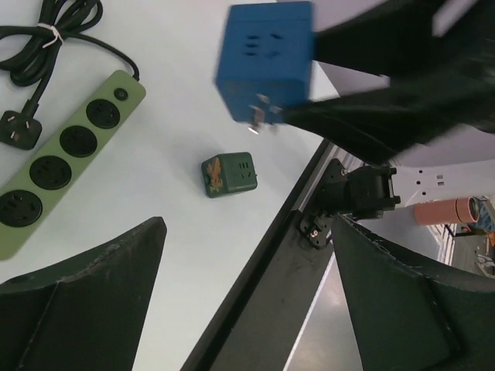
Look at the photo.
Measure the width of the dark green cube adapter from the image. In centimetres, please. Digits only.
7.6

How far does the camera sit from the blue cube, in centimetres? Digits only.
18.0

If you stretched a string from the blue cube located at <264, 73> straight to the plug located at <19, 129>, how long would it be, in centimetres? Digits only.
27.8

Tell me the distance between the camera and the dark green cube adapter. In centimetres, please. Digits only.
41.5

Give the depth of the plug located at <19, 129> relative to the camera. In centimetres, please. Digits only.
30.9

